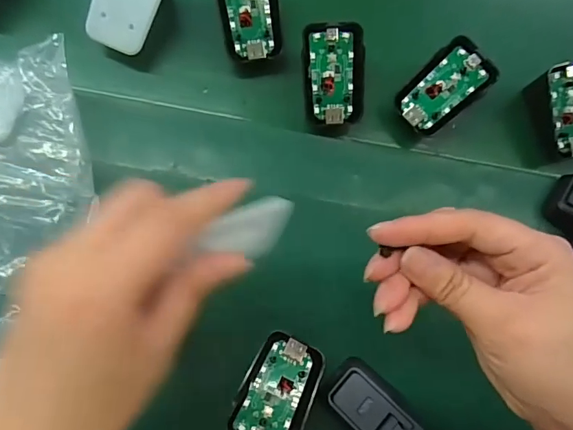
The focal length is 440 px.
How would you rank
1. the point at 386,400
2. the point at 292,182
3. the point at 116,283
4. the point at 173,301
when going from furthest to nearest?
the point at 292,182 → the point at 386,400 → the point at 173,301 → the point at 116,283

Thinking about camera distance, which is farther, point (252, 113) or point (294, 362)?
point (252, 113)

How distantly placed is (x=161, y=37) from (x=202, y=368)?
0.250 m

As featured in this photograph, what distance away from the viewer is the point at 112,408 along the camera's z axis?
0.169 m

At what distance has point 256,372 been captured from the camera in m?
0.280

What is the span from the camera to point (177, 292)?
0.599ft

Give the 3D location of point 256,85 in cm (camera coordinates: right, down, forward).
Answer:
(-2.3, -9.8, 33.5)

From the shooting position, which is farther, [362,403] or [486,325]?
[362,403]

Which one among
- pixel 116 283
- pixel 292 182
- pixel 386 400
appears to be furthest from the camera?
pixel 292 182

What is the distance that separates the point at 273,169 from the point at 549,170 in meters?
0.220

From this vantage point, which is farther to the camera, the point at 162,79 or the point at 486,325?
the point at 162,79

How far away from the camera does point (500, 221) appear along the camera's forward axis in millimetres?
198

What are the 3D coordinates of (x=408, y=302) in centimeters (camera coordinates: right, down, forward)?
(5.9, 4.2, 21.5)

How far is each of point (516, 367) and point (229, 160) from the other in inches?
8.61

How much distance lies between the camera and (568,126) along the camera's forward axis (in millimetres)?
328

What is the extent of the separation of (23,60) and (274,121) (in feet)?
0.535

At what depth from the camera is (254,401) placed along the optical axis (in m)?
0.274

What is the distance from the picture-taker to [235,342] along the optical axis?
0.315m

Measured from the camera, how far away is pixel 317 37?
12.12 inches

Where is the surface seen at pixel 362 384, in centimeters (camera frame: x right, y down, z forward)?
(5.0, 11.2, 29.1)

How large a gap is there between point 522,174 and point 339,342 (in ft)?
0.636

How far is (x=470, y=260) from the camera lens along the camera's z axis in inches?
8.87
